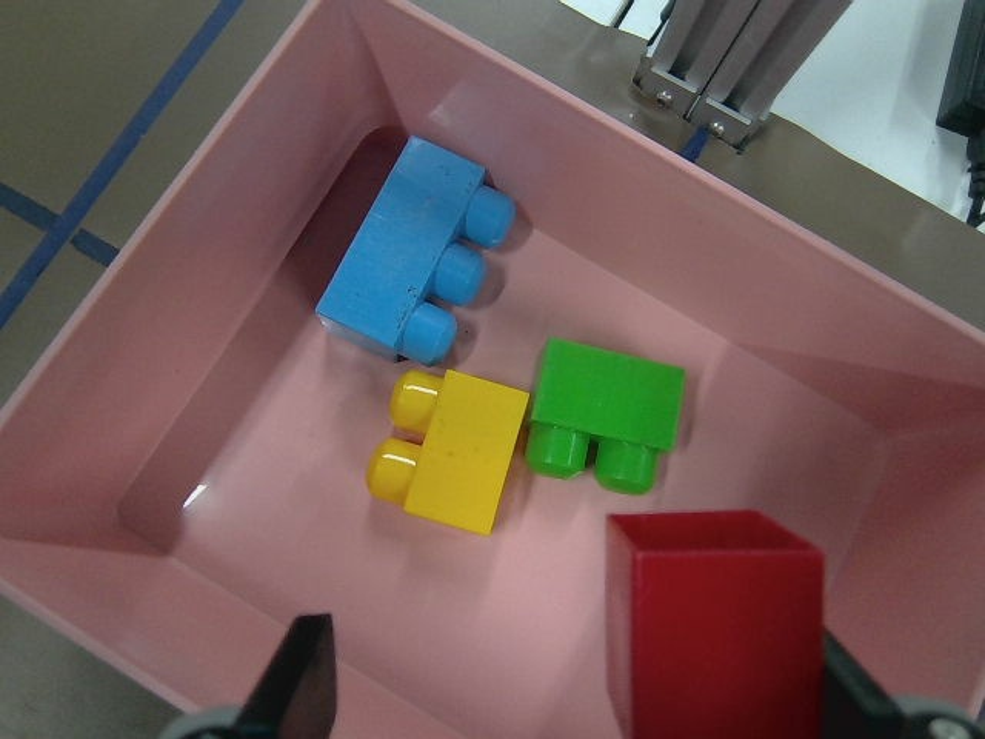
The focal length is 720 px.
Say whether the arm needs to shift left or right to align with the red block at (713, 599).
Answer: right
